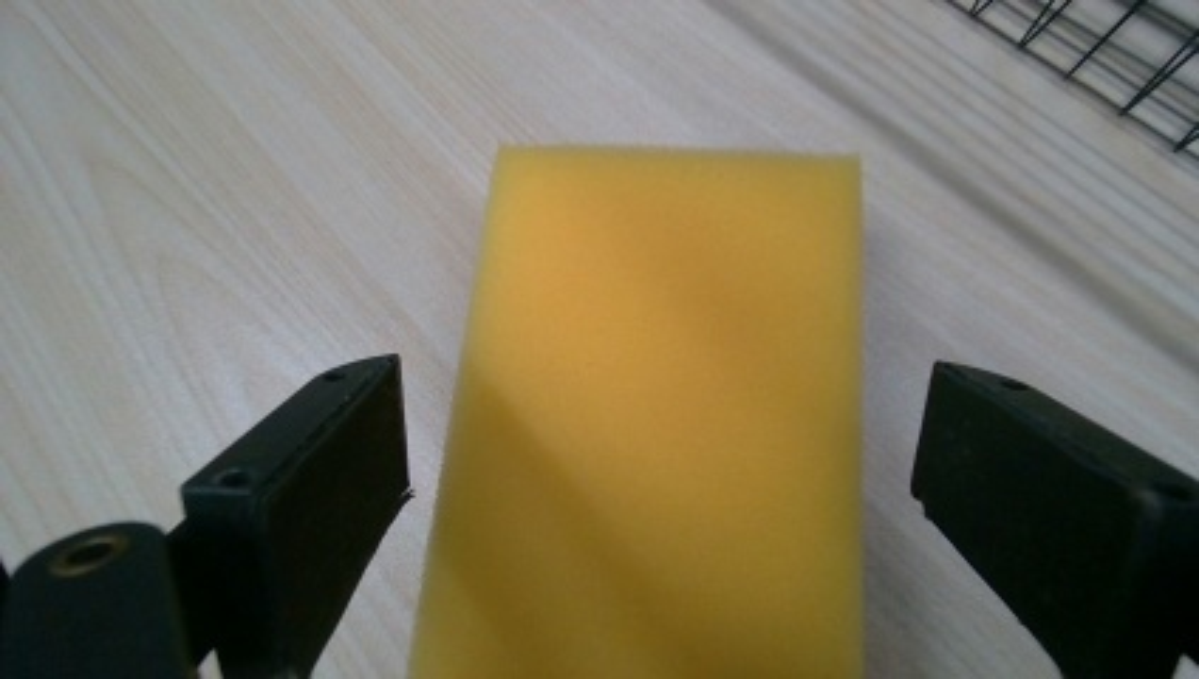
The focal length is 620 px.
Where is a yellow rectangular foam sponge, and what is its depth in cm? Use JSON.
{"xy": [646, 544], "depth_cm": 9.9}
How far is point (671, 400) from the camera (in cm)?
10.5
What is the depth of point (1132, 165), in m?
0.135
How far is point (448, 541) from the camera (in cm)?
10.2
